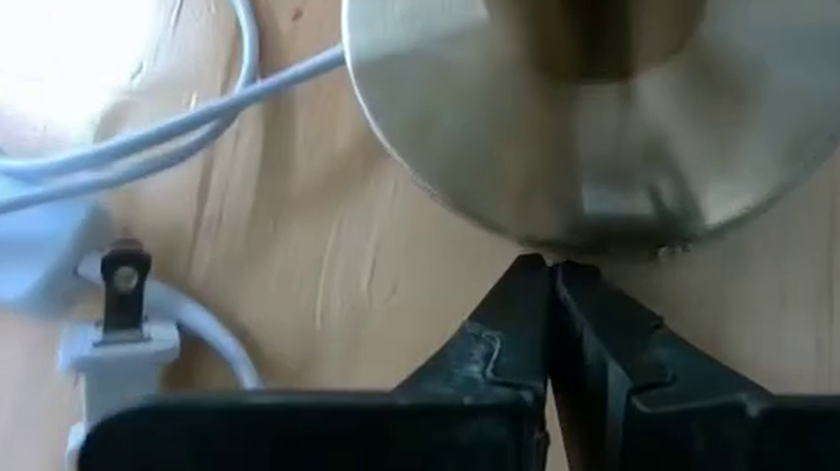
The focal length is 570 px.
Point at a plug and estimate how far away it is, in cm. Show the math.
Pixel: (108, 316)
Opposite edges: (62, 333), (160, 383)
Size in pixels = sqrt((160 - 62)**2 + (383 - 333)**2) = 110 px
True size ~ 2.0 cm
Distance from the camera = focal length * true size / size in pixels = 570 * 2.0 / 110 = 10.4 cm
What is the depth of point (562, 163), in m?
0.096
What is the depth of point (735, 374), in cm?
6.2
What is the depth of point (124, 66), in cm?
13.5
